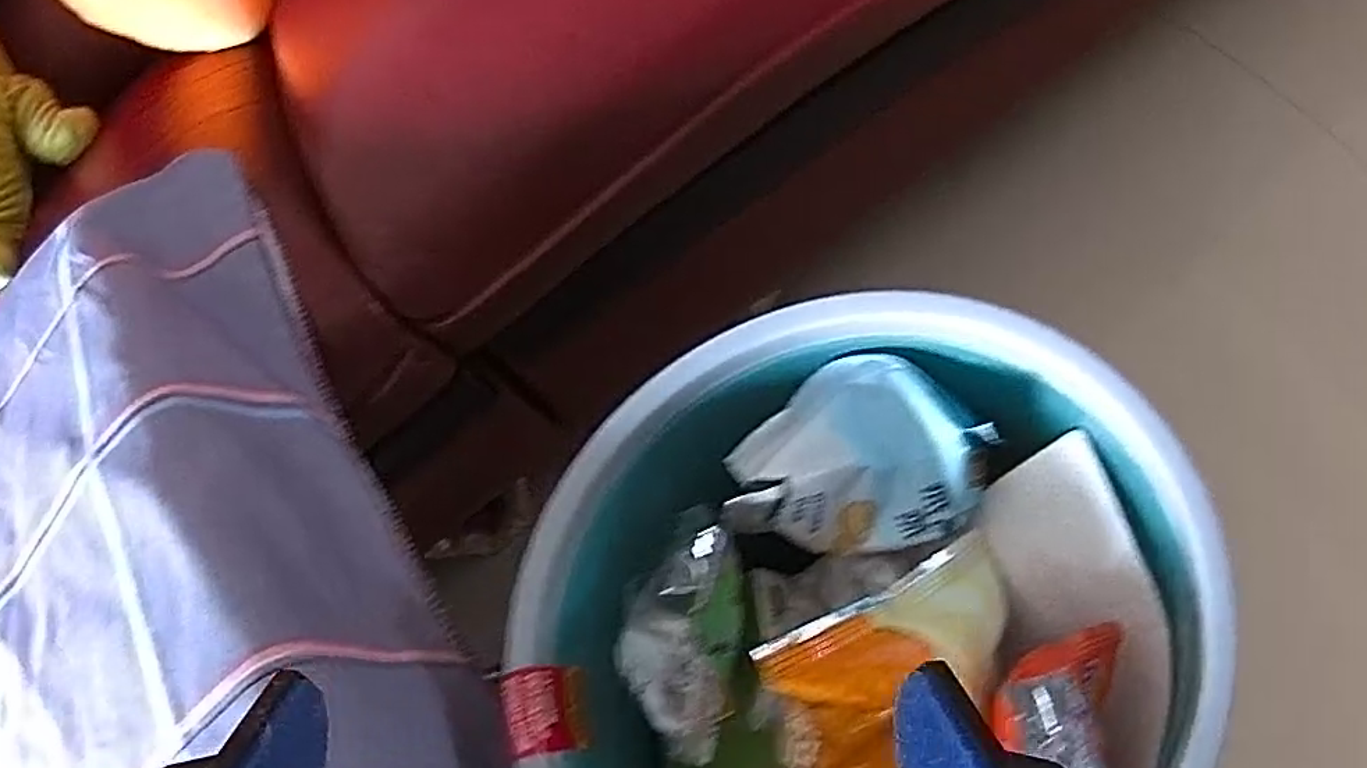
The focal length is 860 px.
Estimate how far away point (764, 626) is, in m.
0.29
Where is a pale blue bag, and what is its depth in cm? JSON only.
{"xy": [877, 423], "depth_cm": 28.7}
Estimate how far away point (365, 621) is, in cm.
31.5
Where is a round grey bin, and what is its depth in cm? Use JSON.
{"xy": [905, 312], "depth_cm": 27.4}
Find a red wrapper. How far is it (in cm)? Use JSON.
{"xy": [546, 711], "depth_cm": 28.0}
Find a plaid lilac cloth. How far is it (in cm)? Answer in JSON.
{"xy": [139, 534], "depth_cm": 31.4}
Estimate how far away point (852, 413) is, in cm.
28.9
